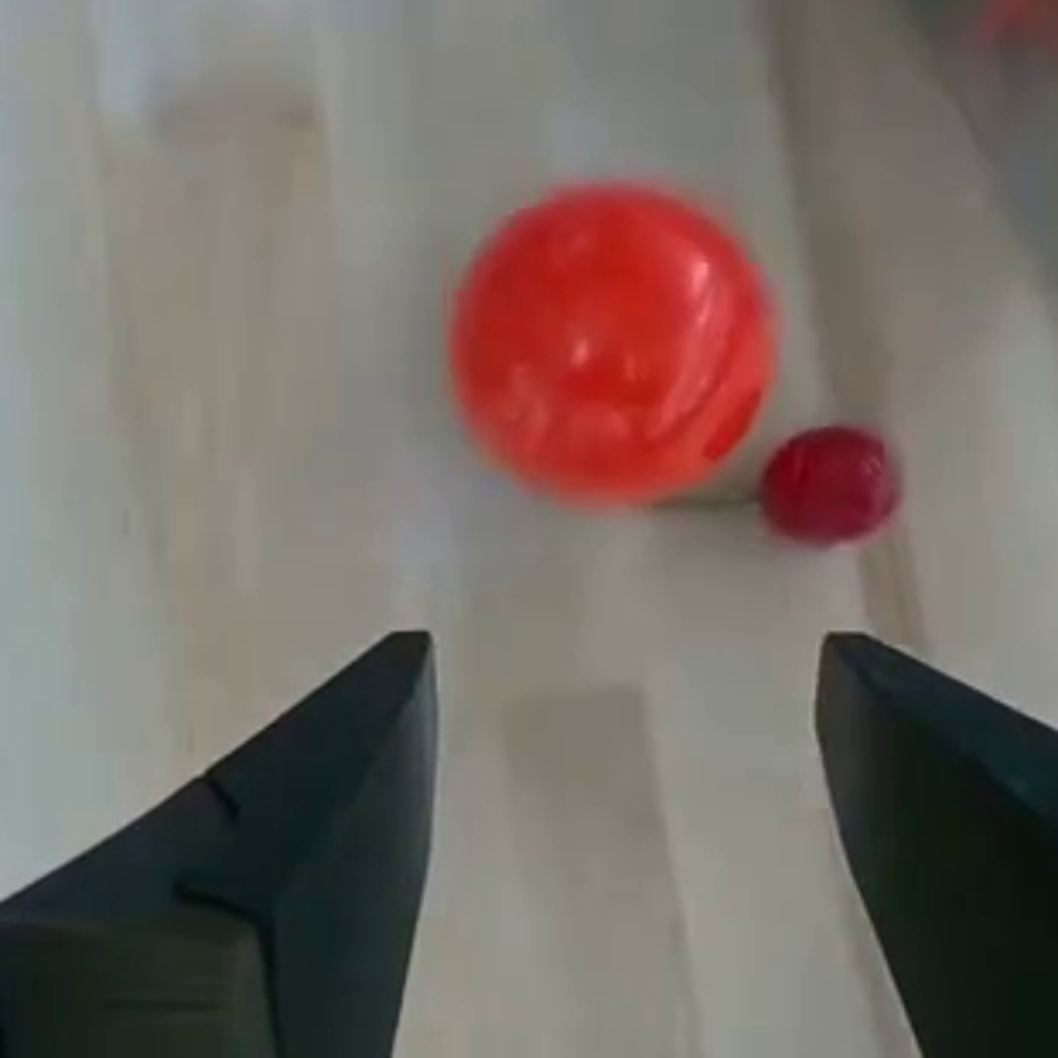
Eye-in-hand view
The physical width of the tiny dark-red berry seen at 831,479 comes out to 1 in.
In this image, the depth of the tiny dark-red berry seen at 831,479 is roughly 8 in.
